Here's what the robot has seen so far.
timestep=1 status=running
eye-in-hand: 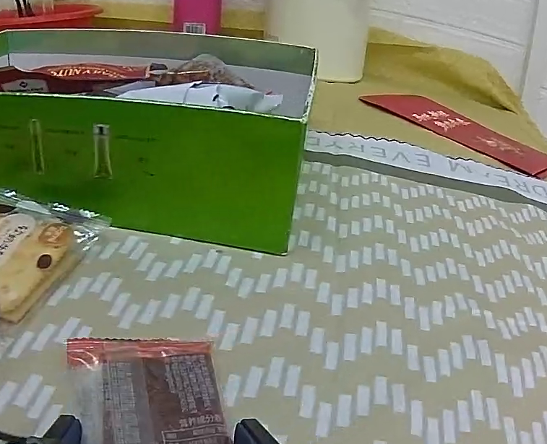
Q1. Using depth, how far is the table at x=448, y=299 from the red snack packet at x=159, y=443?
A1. 0.169m.

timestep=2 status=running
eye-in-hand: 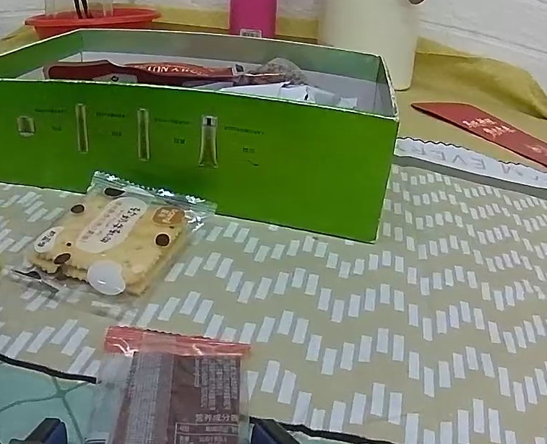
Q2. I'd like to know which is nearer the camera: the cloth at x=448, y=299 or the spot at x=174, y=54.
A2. The cloth at x=448, y=299.

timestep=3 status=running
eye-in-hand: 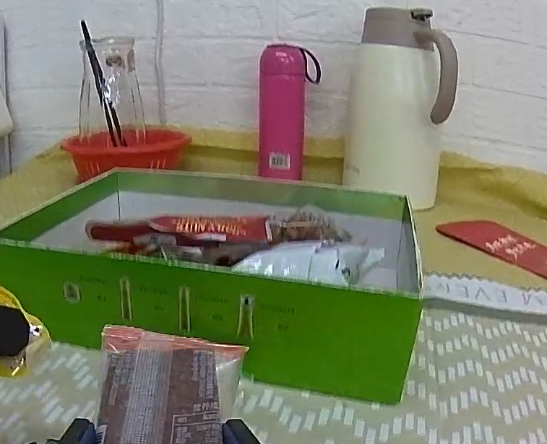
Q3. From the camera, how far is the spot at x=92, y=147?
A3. 0.724m.

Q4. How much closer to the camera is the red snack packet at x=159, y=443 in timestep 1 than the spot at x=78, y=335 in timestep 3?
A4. 0.192m.

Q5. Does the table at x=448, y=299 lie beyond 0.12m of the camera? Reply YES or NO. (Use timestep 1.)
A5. YES.

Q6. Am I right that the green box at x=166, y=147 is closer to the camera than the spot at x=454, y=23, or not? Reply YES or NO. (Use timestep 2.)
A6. YES.

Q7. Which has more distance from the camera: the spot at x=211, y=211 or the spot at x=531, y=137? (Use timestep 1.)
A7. The spot at x=531, y=137.

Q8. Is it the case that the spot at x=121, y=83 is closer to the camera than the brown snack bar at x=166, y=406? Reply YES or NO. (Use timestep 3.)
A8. NO.

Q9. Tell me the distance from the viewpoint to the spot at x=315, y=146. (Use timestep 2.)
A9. 0.269m.

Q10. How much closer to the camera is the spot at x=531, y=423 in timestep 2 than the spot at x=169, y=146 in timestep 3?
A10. 0.512m.

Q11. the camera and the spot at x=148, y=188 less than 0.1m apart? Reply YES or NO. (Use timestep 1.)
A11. NO.

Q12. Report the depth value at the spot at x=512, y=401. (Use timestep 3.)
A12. 0.301m.

